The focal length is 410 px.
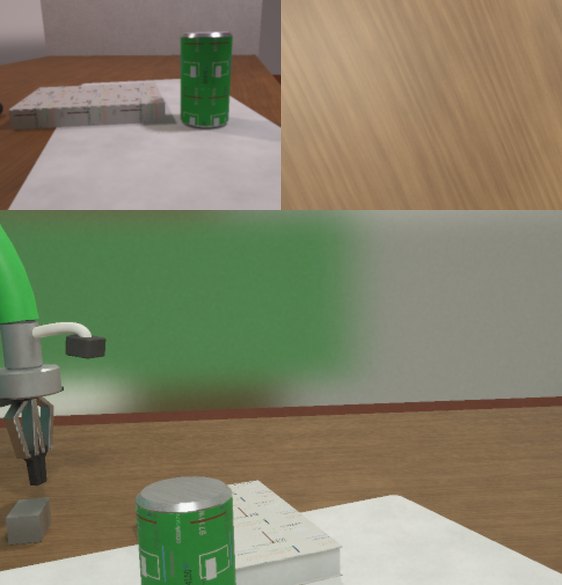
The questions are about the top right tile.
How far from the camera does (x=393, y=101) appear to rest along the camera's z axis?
0.623 feet

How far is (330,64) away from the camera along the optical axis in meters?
0.19

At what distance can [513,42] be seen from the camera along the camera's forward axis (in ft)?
0.59

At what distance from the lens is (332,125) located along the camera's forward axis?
195 millimetres

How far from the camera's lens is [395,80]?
189mm

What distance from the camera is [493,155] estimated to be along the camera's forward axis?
18.5cm

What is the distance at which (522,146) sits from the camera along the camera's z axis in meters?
0.18
